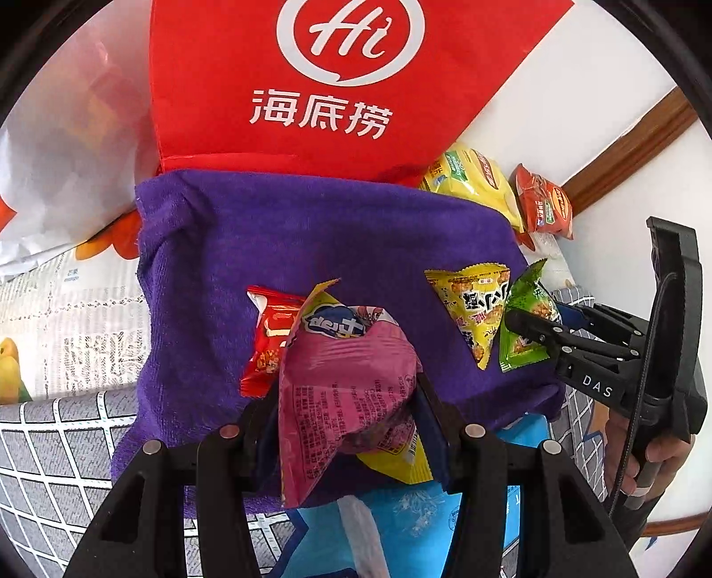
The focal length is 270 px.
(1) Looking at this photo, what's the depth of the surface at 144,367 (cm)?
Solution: 11.1
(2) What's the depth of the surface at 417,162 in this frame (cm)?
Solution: 20.2
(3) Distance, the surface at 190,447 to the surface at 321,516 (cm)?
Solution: 11.6
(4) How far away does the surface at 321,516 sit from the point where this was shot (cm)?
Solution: 13.7
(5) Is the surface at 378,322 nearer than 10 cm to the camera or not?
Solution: no
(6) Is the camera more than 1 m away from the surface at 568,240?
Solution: no
